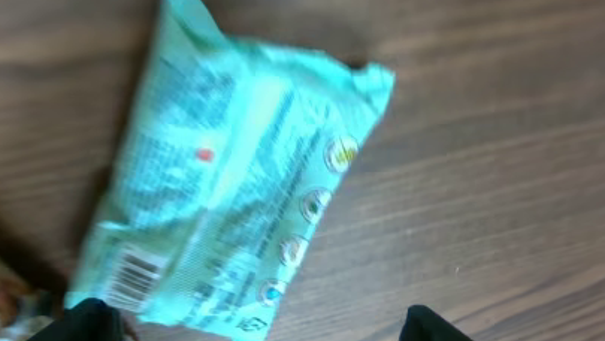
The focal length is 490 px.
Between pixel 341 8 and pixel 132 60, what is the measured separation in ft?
0.245

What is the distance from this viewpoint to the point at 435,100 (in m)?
0.191

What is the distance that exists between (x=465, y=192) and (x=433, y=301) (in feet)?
0.184

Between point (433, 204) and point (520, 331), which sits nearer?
point (433, 204)

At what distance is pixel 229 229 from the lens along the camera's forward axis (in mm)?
169

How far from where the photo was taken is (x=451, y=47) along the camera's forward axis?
18.3cm

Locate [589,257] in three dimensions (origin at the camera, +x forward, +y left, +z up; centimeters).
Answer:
(23.9, -13.2, -4.0)

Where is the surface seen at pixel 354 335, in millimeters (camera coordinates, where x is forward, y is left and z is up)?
(232, -24, -77)

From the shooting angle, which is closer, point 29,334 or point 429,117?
point 29,334

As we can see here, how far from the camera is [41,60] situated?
0.510 feet

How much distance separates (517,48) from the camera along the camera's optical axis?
0.619 feet

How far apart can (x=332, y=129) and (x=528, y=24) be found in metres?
0.089

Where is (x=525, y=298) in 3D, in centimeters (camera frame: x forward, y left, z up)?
(24.2, -10.5, -6.0)

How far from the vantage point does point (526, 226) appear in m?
0.224

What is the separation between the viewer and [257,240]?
0.560ft

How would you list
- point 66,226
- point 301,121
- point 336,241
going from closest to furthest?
point 301,121 → point 66,226 → point 336,241

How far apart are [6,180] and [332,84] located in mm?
123

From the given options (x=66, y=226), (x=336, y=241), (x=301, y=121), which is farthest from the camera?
(x=336, y=241)

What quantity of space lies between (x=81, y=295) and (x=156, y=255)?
3.3 centimetres

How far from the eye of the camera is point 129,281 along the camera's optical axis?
16.6 centimetres

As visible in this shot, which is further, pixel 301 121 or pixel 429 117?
pixel 429 117

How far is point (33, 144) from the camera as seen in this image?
166mm

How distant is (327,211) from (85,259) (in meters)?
0.095
